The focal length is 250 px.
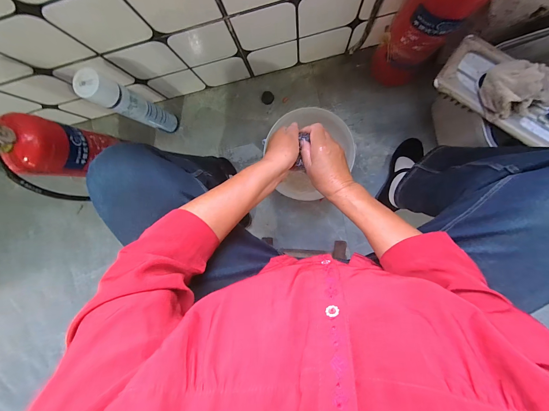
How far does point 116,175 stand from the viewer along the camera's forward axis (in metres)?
0.340

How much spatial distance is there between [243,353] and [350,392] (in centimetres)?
8.4

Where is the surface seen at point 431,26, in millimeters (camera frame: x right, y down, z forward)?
(313, -357, 504)

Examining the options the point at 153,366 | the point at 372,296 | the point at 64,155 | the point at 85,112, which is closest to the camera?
the point at 153,366

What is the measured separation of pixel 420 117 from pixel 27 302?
164.8cm

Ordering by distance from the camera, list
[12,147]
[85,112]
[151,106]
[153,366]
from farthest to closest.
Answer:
1. [85,112]
2. [151,106]
3. [12,147]
4. [153,366]

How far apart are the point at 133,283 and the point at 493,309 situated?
14.86 inches

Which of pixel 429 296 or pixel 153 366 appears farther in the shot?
pixel 429 296

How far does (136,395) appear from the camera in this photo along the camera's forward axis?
163 millimetres

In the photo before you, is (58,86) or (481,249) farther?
(58,86)

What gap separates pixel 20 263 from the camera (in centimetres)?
94.5

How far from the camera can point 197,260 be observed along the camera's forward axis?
33.8 cm

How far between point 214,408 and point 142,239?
208 mm

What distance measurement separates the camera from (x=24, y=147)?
1.682 ft

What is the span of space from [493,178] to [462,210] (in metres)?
0.061

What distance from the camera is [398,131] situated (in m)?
0.783

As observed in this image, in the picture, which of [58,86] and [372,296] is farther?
[58,86]

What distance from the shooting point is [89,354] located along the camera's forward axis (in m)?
0.200

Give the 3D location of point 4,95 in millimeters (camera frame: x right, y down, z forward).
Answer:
(-684, -278, 641)

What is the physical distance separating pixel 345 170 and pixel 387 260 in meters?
0.161

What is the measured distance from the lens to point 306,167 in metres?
0.454

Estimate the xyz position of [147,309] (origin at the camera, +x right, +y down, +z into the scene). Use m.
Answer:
(-0.122, 0.100, 0.242)

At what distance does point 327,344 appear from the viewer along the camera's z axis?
20.2 cm
